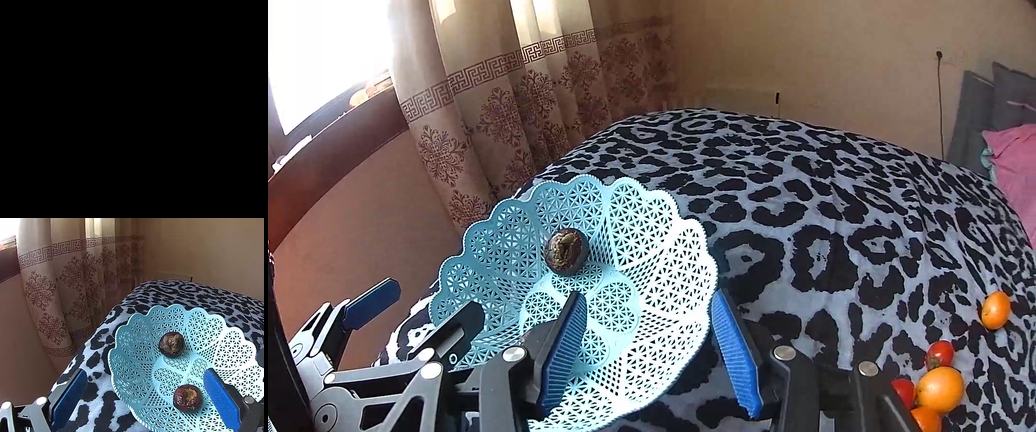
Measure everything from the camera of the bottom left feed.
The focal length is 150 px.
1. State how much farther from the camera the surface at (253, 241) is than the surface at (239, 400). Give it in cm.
91.2 centimeters
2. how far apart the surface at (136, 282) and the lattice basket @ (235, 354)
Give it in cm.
152.3 centimeters
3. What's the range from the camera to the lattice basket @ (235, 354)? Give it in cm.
19.0 centimeters
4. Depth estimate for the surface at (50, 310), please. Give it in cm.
46.8 centimeters
